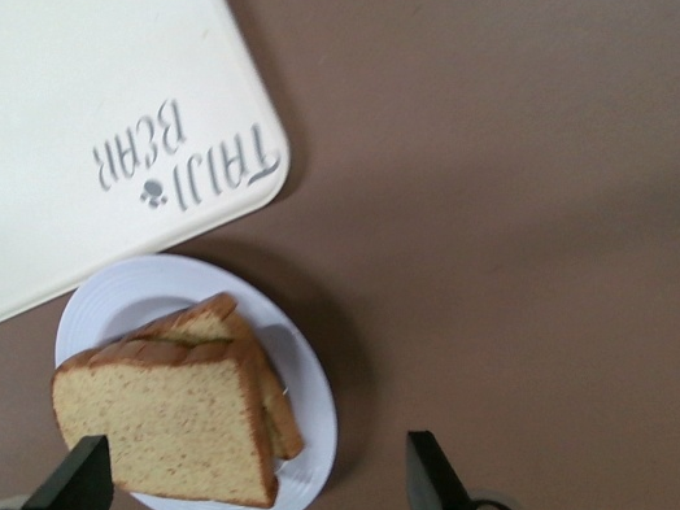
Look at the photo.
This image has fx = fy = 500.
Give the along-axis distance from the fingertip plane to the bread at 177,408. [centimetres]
~12.6 centimetres
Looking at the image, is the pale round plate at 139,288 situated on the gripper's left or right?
left
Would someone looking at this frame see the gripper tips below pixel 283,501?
no
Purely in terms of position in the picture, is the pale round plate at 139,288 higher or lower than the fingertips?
higher
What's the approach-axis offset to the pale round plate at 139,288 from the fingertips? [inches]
~6.9 inches
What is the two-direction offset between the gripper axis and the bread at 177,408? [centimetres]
left by 5.6 centimetres, down by 4.3 centimetres
